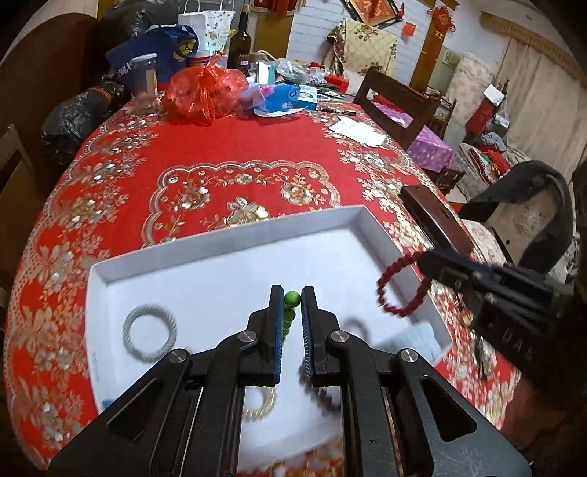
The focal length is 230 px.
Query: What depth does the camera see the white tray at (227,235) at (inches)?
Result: 9.0 inches
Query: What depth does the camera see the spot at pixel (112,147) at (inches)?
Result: 13.9 inches
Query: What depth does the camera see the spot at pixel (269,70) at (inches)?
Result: 25.3 inches
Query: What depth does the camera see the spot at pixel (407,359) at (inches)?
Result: 2.5 inches
